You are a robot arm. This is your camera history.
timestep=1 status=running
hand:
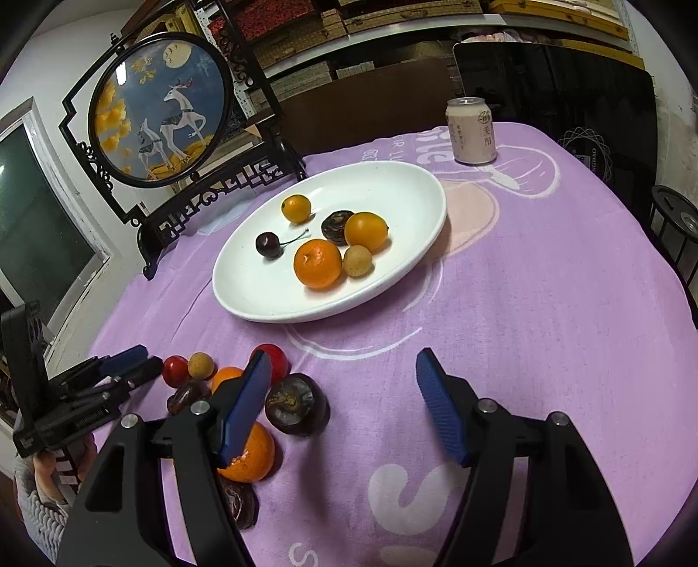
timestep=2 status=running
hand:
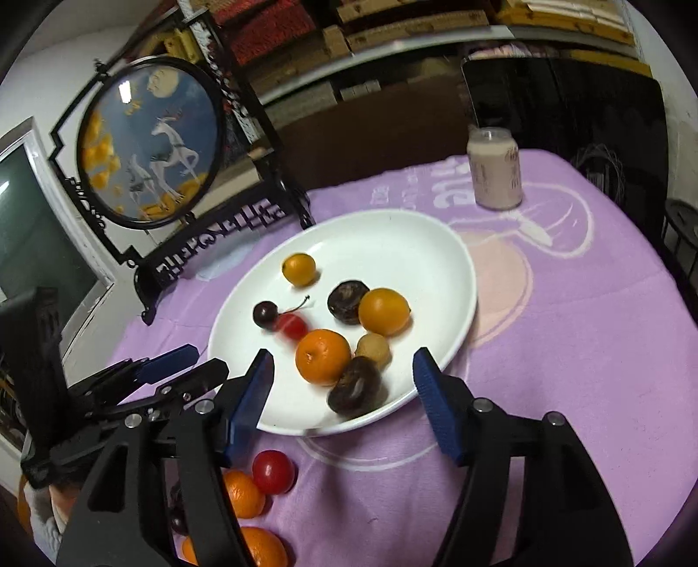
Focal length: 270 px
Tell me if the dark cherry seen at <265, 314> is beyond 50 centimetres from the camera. nope
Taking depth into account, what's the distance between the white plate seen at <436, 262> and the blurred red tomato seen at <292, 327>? About 13.9 centimetres apart.
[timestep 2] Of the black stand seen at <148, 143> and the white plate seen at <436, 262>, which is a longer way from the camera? Looks like the black stand.
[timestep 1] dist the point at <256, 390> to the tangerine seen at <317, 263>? 12.9 centimetres or so.
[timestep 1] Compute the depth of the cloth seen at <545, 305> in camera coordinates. 14.8 centimetres, roughly.
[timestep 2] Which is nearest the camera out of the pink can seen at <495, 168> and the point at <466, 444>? I'd say the point at <466, 444>.
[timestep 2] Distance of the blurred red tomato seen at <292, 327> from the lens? I'd estimate 21.9 centimetres.
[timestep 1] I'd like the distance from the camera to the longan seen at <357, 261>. 21.5 centimetres from the camera.
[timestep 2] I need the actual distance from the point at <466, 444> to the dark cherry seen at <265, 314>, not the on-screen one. Close to 22.2 centimetres.
